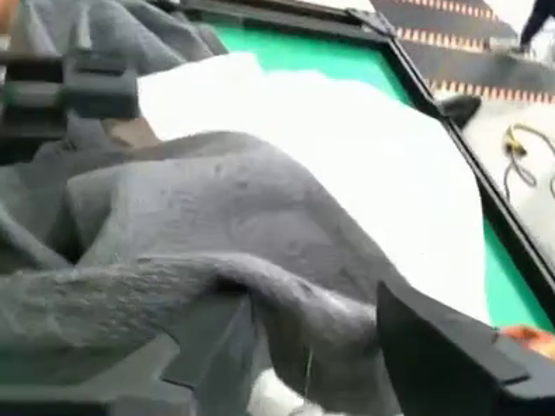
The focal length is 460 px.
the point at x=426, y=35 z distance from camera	3012 mm
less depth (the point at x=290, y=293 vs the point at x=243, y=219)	the point at x=290, y=293
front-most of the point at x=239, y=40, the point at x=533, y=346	the point at x=533, y=346
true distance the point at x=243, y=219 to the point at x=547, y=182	2619 mm
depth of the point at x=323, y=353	103 mm
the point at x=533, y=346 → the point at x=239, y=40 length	434 mm
